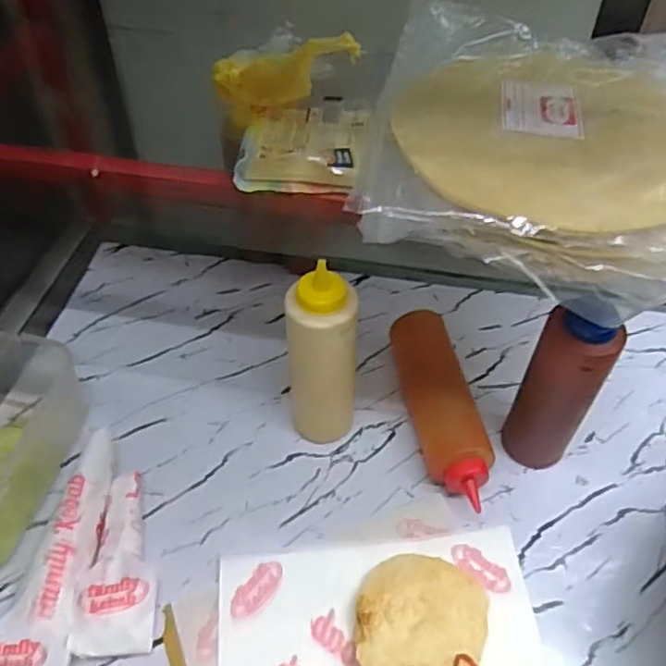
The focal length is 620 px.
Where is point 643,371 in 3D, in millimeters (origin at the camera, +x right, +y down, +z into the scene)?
(324, 40, 653)

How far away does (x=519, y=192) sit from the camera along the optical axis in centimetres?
37.1

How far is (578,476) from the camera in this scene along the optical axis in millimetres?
579

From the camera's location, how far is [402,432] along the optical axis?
611 mm

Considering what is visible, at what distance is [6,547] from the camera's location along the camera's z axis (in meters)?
0.51

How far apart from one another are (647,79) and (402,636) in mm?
456

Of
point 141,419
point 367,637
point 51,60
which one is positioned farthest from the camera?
point 51,60

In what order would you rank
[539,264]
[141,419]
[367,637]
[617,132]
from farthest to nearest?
[141,419], [367,637], [617,132], [539,264]

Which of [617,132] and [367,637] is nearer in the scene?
[617,132]

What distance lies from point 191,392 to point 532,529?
35.3 centimetres

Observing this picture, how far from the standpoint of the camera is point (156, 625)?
1.583 feet

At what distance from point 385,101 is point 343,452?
32.1cm

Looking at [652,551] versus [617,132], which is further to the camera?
[652,551]

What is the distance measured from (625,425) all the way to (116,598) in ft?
1.60

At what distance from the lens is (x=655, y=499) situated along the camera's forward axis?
568 mm

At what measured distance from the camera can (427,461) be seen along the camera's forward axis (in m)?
0.58

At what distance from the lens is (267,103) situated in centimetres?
50.3

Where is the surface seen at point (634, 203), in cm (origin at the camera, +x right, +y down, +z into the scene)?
(17.4, -7.5, 36.2)

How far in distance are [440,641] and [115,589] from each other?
0.819 ft

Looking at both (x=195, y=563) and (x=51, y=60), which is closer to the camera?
(x=195, y=563)

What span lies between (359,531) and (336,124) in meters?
0.34

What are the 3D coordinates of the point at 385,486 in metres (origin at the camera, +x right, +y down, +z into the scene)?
(0.048, 0.141, 0.574)

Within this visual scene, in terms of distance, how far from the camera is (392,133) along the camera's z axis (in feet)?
1.35
